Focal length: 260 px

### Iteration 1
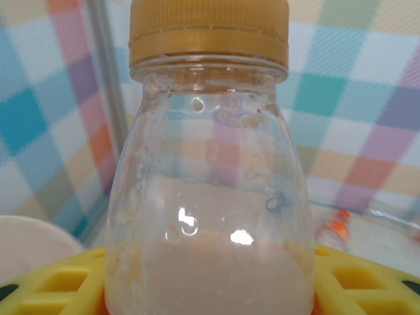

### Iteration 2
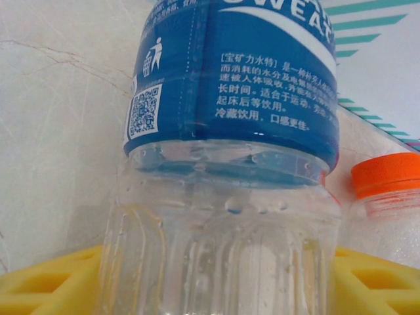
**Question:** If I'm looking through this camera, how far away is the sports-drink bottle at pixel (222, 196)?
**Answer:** 6.1cm.

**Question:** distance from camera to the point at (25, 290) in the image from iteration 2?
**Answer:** 6.3cm.

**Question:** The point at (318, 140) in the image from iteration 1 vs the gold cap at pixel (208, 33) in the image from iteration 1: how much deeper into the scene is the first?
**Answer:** 54.2cm.

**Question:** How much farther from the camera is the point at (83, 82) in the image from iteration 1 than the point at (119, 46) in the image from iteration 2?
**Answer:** 43.4cm.

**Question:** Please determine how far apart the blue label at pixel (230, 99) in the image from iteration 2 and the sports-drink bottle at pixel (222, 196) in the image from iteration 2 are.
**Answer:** 2.3cm.

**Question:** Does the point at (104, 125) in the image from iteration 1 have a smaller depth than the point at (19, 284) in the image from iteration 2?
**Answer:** No.

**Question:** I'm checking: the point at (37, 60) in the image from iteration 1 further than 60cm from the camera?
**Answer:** No.

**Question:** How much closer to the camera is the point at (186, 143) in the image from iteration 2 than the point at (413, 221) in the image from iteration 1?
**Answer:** 56.7cm.

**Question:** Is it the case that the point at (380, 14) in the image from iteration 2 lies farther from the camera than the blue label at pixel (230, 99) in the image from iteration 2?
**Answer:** Yes.

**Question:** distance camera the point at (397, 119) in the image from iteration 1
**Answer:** 52.5cm.

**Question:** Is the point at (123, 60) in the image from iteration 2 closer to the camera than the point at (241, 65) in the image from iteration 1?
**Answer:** No.

